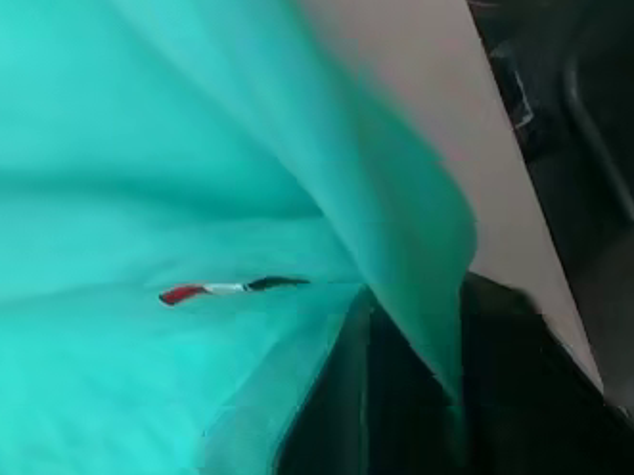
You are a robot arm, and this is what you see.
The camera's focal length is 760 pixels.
Of the spot at pixel (592, 387) and the spot at pixel (20, 259), the camera is closer to the spot at pixel (592, 387).
From the viewpoint of this photo, the spot at pixel (330, 359) is three inches away.
Measured from the camera, the spot at pixel (498, 94) is six inches away.
The depth of the spot at pixel (179, 414) is six inches.
